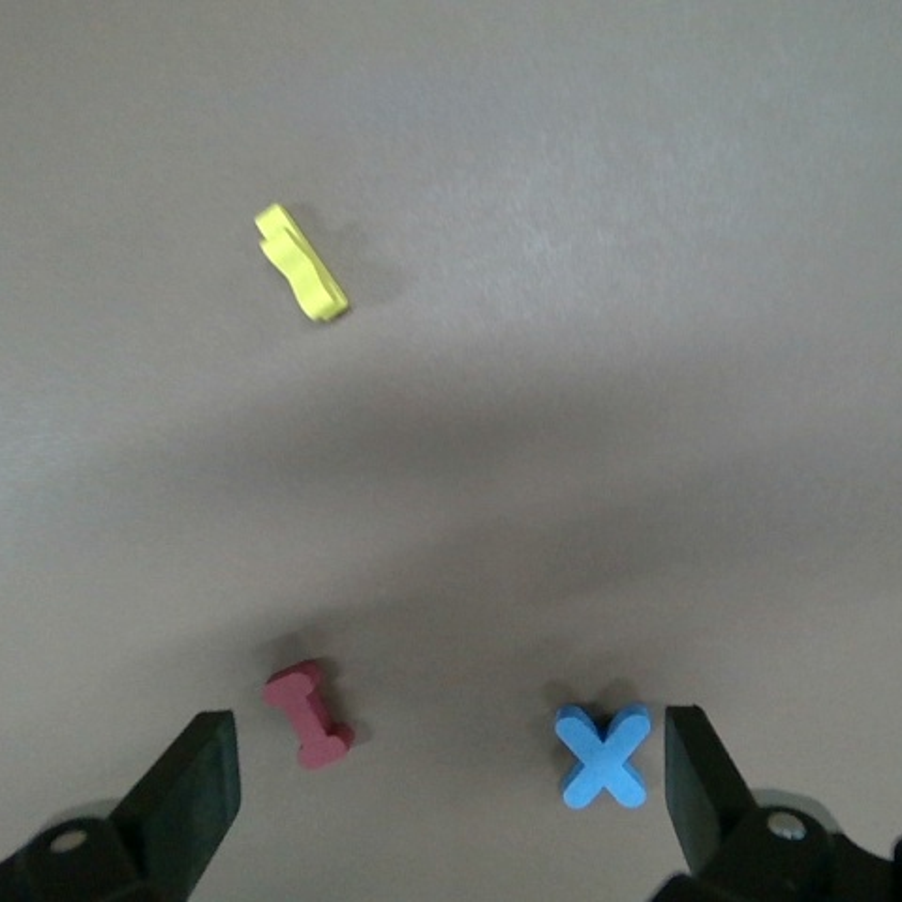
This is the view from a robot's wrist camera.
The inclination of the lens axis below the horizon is 79°.
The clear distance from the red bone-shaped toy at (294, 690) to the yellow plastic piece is 10.4 cm.
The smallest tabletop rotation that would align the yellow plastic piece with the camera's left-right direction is 55°.
